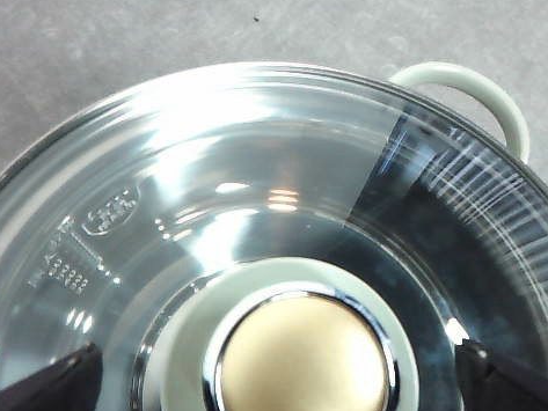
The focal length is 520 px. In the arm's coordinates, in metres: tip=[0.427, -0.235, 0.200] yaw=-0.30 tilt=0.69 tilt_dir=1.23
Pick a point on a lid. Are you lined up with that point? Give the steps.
Lid: pixel (213, 192)
Going straight down, the gripper lands at: (279, 358)
Offset right in the picture: about -0.026 m
Offset up in the picture: about 0.083 m
Picture right, in the arm's axes = (cos(yaw), sin(yaw)) = (cos(-0.30), sin(-0.30)) = (0.955, -0.296)
Picture up, in the arm's axes = (-sin(yaw), cos(yaw)) = (0.296, 0.955)
Move = offset right * picture right + offset up * picture up = -0.026 * (0.955, -0.296) + 0.083 * (0.296, 0.955) = (0.000, 0.087) m
Target = tip + move = (0.427, -0.235) + (0.000, 0.087) = (0.427, -0.148) m
Length of the move = sqrt(0.000^2 + 0.087^2) = 0.087 m
Lined up (within 0.02 m)? 0.087 >= 0.02, so no
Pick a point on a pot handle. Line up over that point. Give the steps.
Pot handle: pixel (470, 82)
Going straight down, the gripper lands at: (279, 358)
Offset right in the picture: about 0.087 m
Offset up in the picture: about 0.128 m
Picture right, in the arm's axes = (cos(yaw), sin(yaw)) = (cos(-0.30), sin(-0.30)) = (0.955, -0.296)
Picture up, in the arm's axes = (-sin(yaw), cos(yaw)) = (0.296, 0.955)
Move = offset right * picture right + offset up * picture up = 0.087 * (0.955, -0.296) + 0.128 * (0.296, 0.955) = (0.121, 0.096) m
Target = tip + move = (0.427, -0.235) + (0.121, 0.096) = (0.548, -0.139) m
Length of the move = sqrt(0.121^2 + 0.096^2) = 0.154 m
Lined up before the move (within 0.02 m)? 0.154 >= 0.02, so no
